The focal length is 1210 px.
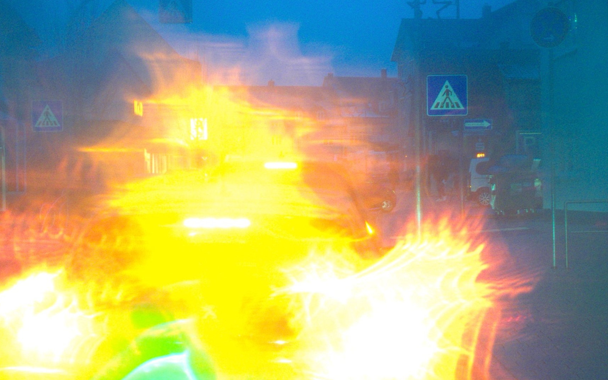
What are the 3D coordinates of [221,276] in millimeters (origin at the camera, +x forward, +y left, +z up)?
(4599, 313, -324)

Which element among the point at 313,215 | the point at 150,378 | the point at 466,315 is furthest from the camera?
the point at 466,315

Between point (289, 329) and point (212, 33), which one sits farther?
point (212, 33)

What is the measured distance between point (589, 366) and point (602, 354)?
2.29ft

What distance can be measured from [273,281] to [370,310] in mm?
371

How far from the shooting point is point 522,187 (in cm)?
3316

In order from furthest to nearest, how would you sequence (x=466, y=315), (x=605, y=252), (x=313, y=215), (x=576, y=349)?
(x=605, y=252), (x=466, y=315), (x=576, y=349), (x=313, y=215)

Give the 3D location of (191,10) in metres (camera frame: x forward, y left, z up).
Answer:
(28.47, 2.66, 4.20)

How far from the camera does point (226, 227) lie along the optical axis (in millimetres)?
4724

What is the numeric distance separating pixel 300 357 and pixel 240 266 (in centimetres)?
55

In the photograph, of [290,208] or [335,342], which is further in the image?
[290,208]

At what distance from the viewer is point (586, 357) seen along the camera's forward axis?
30.9 ft

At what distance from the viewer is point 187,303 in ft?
14.2

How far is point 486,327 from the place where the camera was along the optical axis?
11.3m

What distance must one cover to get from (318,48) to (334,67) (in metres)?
0.46

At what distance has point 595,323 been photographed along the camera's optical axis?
37.1 feet

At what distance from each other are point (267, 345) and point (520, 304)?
936 cm

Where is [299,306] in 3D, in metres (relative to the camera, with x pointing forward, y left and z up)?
(4.35, 0.02, -0.42)

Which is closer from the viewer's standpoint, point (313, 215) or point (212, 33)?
point (313, 215)

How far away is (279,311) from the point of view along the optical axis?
169 inches

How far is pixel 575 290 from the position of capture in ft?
46.0

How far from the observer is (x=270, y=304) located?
14.3ft

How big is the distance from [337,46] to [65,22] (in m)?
9.04
